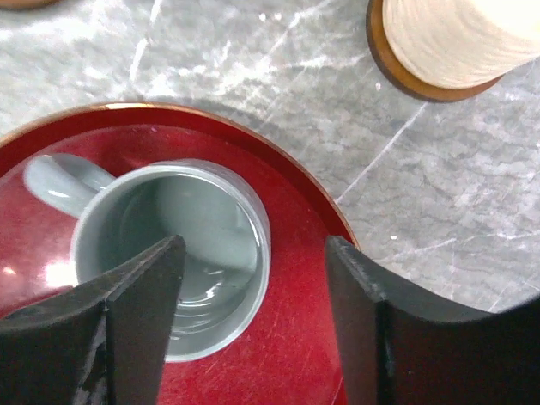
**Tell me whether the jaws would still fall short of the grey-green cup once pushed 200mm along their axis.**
No

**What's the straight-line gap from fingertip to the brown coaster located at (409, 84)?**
174mm

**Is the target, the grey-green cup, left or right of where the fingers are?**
Left

